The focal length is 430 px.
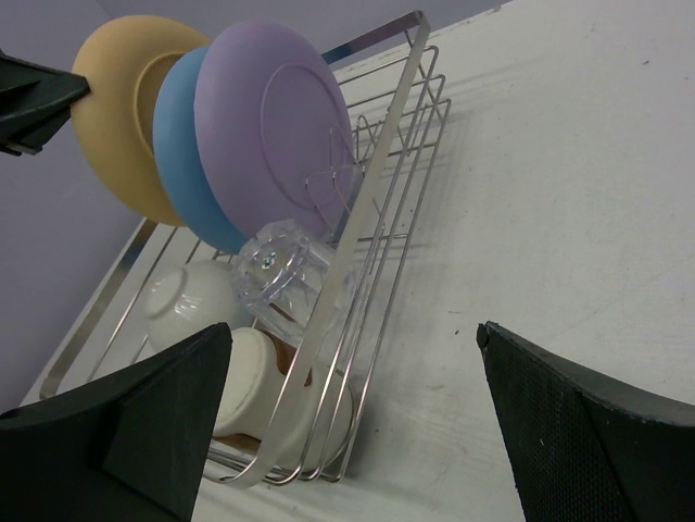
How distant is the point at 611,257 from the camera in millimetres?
278

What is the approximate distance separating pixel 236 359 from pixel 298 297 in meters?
0.054

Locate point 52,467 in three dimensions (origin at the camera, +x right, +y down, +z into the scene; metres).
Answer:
(-0.045, 0.030, 0.063)

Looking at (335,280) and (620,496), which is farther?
(335,280)

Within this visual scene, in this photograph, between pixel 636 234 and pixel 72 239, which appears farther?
pixel 72 239

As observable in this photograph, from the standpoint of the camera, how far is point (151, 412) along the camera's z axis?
9.2cm

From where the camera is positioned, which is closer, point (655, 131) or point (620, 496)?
point (620, 496)

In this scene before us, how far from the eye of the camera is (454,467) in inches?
10.24

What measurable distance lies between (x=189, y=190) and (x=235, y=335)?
0.471 ft

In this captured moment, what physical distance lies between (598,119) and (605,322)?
0.602ft

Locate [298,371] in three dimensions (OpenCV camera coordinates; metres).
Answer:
(-0.031, 0.055, 0.226)

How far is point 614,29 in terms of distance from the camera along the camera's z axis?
0.393 meters

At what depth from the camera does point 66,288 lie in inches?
30.04

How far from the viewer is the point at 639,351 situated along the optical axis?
0.240 m

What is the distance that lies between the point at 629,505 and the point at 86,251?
90.8cm

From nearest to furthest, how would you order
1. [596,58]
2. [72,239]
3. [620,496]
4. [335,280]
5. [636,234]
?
[620,496] → [335,280] → [636,234] → [596,58] → [72,239]

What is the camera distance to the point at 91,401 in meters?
0.076

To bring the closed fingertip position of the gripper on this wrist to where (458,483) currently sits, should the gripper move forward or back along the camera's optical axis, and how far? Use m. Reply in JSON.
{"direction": "forward", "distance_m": 0.104}

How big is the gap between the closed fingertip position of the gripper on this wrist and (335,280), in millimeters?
103

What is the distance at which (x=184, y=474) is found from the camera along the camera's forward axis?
108mm

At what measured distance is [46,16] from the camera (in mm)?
743

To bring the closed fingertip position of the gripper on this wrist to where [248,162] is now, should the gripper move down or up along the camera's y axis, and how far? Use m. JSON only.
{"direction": "up", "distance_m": 0.096}

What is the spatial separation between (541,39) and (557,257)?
279 millimetres

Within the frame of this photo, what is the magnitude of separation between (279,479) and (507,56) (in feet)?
1.521

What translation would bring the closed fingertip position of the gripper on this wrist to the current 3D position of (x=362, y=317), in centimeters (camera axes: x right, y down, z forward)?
(0.6, 2.4, 21.3)

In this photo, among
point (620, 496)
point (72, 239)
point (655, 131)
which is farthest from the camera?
point (72, 239)

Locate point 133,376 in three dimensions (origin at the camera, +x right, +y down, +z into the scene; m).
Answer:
(-0.048, 0.024, 0.092)
